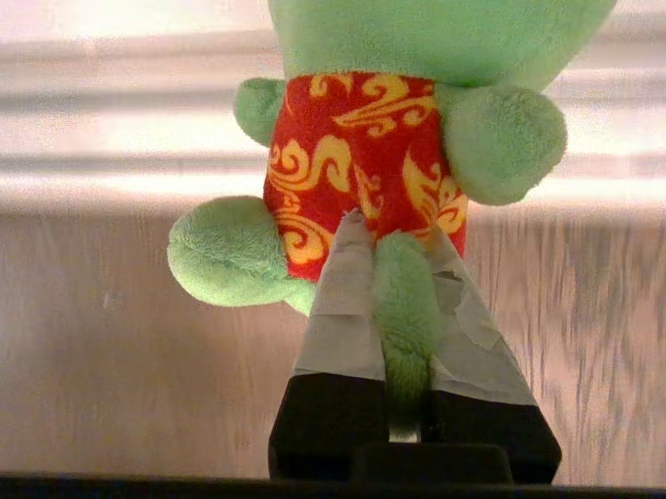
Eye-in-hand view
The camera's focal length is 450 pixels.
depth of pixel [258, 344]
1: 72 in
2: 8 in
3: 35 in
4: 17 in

4: 17 in

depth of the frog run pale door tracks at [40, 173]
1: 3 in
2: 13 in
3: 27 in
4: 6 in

2: 13 in

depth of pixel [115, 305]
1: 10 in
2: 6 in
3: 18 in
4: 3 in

3: 18 in

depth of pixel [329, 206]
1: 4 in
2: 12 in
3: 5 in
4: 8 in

3: 5 in

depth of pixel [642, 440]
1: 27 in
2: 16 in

2: 16 in

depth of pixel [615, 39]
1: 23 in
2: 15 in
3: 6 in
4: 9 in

4: 9 in

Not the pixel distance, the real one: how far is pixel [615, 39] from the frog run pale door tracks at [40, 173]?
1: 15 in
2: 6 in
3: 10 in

1: 15 in

